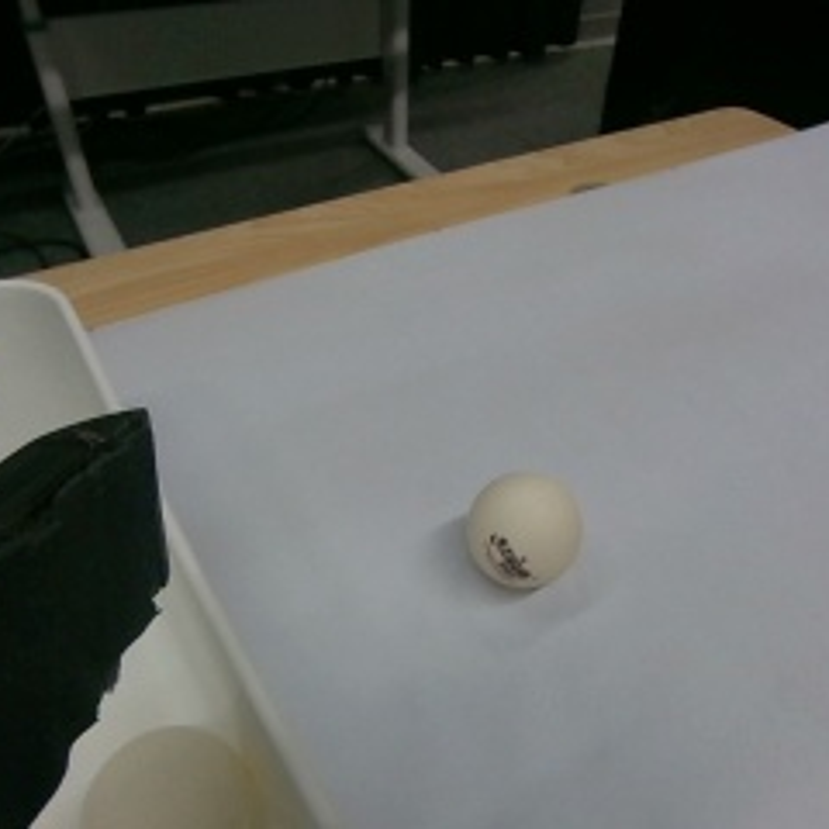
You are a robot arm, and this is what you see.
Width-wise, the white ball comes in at 40 mm.
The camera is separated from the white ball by 246 mm.
